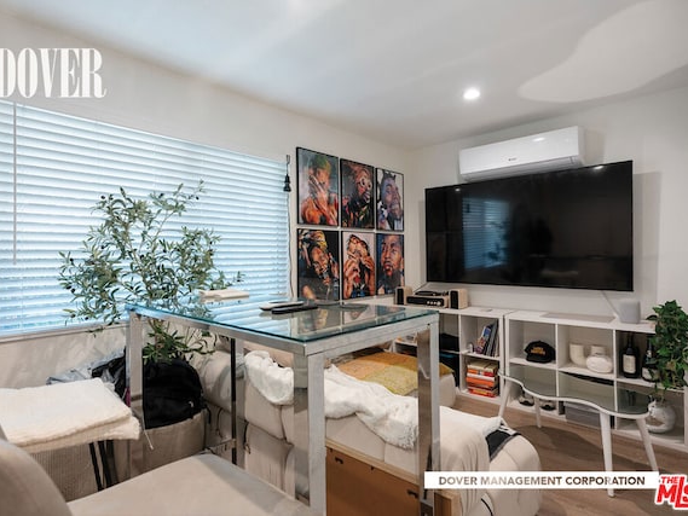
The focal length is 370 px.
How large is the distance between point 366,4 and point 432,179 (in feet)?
8.48

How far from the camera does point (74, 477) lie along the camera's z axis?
1510mm

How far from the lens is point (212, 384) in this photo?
74.8 inches

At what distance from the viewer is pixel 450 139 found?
3966mm

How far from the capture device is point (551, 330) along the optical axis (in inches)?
134

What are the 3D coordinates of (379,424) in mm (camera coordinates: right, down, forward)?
(116, 563, 1254)

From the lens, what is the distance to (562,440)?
2.65m

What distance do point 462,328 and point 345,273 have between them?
1.25 metres

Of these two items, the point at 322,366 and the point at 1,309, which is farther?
the point at 1,309

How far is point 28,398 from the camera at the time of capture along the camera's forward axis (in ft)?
3.49

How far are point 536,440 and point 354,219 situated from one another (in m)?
2.29

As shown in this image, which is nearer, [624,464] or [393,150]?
[624,464]

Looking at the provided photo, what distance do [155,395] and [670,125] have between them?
394 centimetres

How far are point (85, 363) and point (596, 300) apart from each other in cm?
380

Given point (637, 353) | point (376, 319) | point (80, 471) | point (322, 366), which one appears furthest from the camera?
point (637, 353)

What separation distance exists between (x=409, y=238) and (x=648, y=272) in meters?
2.14

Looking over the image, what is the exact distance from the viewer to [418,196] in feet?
14.2

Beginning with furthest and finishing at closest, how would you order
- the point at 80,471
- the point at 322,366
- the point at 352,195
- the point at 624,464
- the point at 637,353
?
1. the point at 352,195
2. the point at 637,353
3. the point at 624,464
4. the point at 80,471
5. the point at 322,366

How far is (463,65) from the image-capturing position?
95.0 inches

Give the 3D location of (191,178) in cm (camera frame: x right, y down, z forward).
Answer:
(-104, -54, 246)

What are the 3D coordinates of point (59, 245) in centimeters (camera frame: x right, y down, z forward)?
(-150, -6, 188)

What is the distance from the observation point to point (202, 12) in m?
1.78

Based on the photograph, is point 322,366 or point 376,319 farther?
point 376,319
